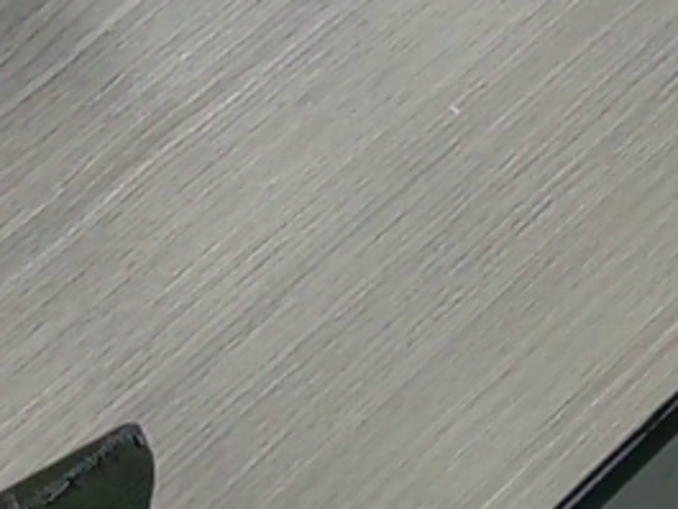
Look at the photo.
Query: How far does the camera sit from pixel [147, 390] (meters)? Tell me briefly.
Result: The camera sees pixel [147, 390] at a depth of 0.323 m.
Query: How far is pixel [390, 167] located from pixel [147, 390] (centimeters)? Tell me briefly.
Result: A string stretched from pixel [390, 167] to pixel [147, 390] would measure 10.5 cm.
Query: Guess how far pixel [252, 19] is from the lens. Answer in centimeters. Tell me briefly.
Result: From the viewpoint of this photo, pixel [252, 19] is 30.1 cm away.
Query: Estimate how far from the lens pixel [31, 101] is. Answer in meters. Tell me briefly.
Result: Seen from the camera, pixel [31, 101] lies at a depth of 0.285 m.
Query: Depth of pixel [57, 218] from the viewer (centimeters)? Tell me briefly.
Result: The camera sees pixel [57, 218] at a depth of 29.7 cm.
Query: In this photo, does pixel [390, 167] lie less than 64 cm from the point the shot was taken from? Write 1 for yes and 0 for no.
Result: 1
